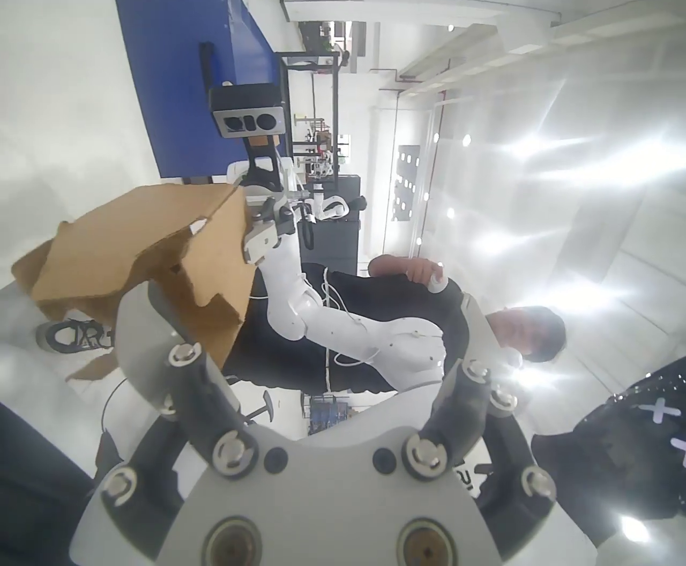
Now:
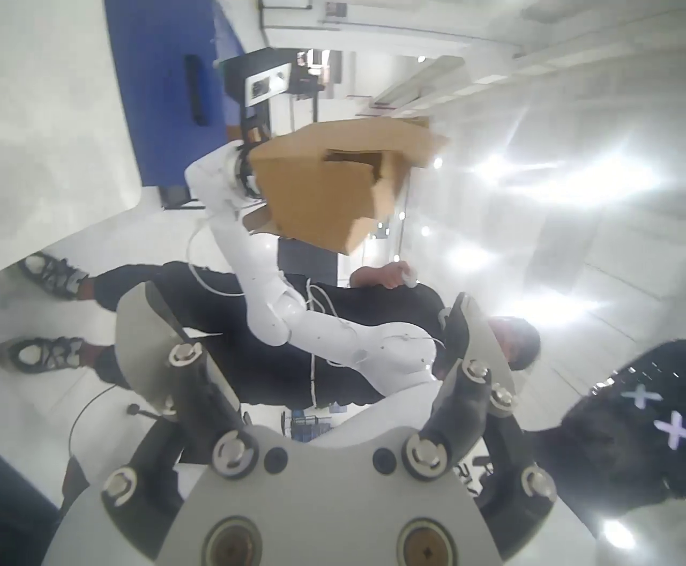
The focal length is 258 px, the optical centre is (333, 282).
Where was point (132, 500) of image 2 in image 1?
on the gripper
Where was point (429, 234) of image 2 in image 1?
[454, 217]
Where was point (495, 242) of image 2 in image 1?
[525, 225]
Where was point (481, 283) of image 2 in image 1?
[508, 270]
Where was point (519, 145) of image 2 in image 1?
[554, 120]
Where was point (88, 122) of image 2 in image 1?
[105, 120]
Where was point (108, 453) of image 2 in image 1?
[140, 425]
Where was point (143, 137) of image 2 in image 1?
[161, 129]
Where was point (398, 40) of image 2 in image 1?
[425, 8]
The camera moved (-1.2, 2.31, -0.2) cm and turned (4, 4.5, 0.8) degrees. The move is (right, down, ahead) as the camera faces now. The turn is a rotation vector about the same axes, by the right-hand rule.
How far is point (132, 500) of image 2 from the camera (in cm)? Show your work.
Same point in image 1: it moves with the camera, so can't triangulate
Depth by eye ≈ 5.5 cm
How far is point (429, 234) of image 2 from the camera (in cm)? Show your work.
Same point in image 1: (454, 217)
Lens distortion: small
With the camera's turn undone = (454, 217) rotated by (-4, -4.5, -0.8) degrees = (428, 236)
Parallax in y = 236 − 234 = 2 px, too small to triangulate
Depth by eye ≈ 643.6 cm
